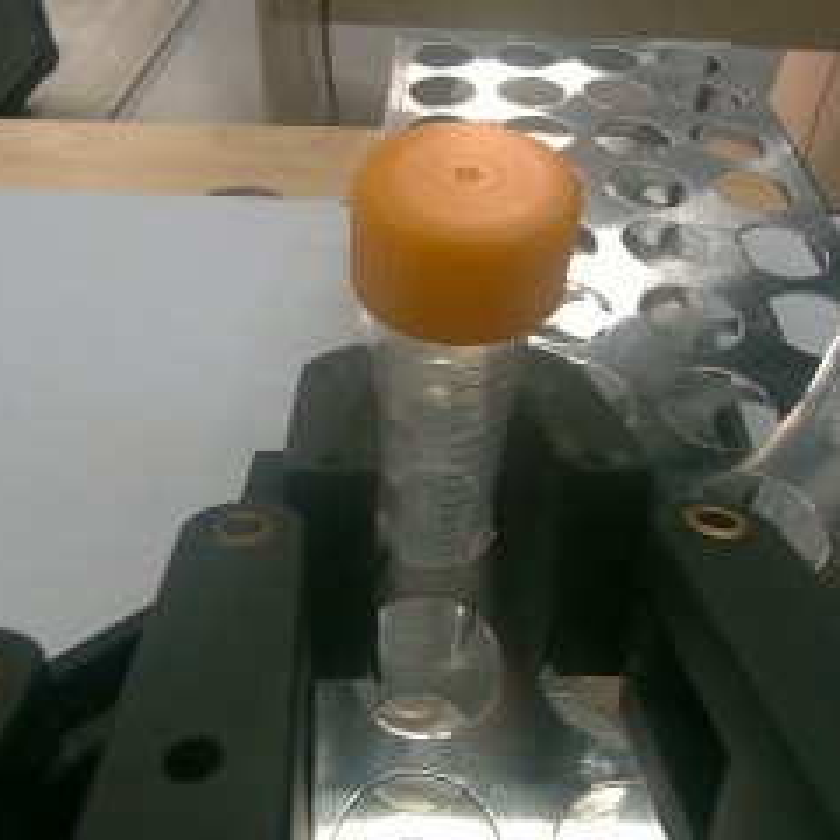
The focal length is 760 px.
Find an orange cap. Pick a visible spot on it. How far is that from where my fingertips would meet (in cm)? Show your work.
Where the fingertips would meet: pixel (441, 464), depth ≈ 11.2 cm
Orange cap: pixel (467, 197), depth ≈ 5.7 cm
Forward = object depth - fingertip depth = 5.7 - 11.2 = -5.5 cm
Right of the fingertips ≈ -0.2 cm
Down from the fingertips ≈ -2.3 cm
Total distance = √(forward² + right² + down²) = √((-5.5)² + (-0.2)² + (-2.3)²) = 6.0 cm
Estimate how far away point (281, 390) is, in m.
0.230
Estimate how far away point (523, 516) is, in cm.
8.6
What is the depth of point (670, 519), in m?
0.071
